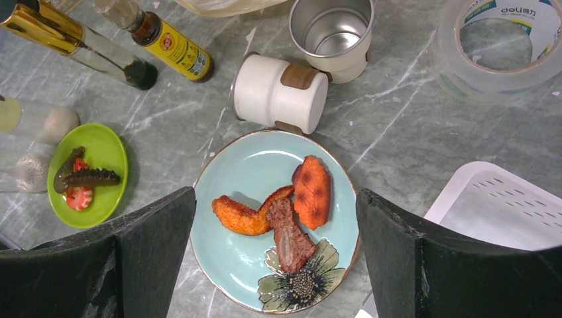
Operator: Looking at this image, if the gripper moves 10 inches forward, will the fingertips stop short of the blue plate at (250, 168)?
A) Yes
B) No
Robot: B
Operator: To move the small bottle at (155, 36) onto the spot where the tape roll at (480, 85) is, which way and how far in camera left/right, up/down and forward/back?
A) 12.1 inches to the right, 2.4 inches up, 1.5 inches back
B) 12.1 inches to the right, 2.4 inches down, 1.5 inches back
C) 12.1 inches to the left, 2.4 inches down, 1.5 inches back
D) 12.1 inches to the left, 2.4 inches up, 1.5 inches back
Robot: B
Operator: When the blue plate at (250, 168) is moved to the small bottle, does it go right or left in the photo?
A) left
B) right
Robot: A
Operator: In the image, does the blue plate at (250, 168) appear up or down from the tape roll?
A) up
B) down
Robot: B
